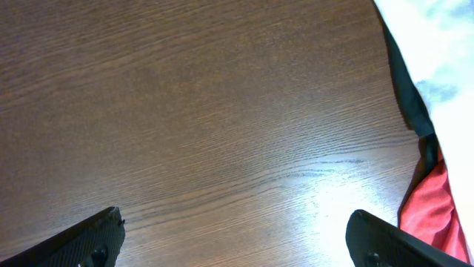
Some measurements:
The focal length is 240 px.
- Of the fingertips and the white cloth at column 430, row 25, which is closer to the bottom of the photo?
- The fingertips
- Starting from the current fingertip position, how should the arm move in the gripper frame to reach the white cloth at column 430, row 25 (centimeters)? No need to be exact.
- Right 18 cm; up 7 cm; forward 17 cm
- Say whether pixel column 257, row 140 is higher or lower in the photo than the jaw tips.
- Higher
